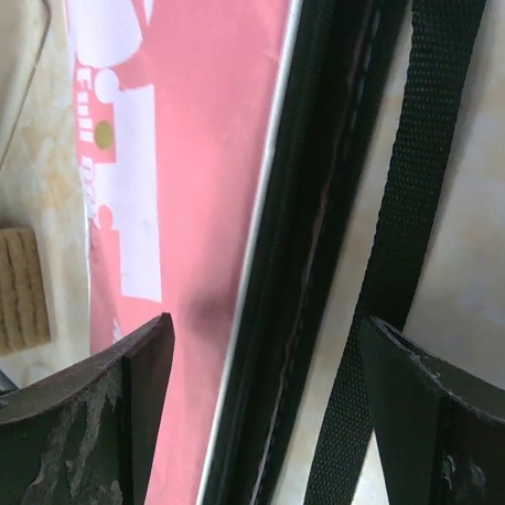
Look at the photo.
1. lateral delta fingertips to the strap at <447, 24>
Right 5.0 centimeters.
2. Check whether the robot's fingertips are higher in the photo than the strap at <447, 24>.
No.
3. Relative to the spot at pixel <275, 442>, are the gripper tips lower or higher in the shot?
Higher.
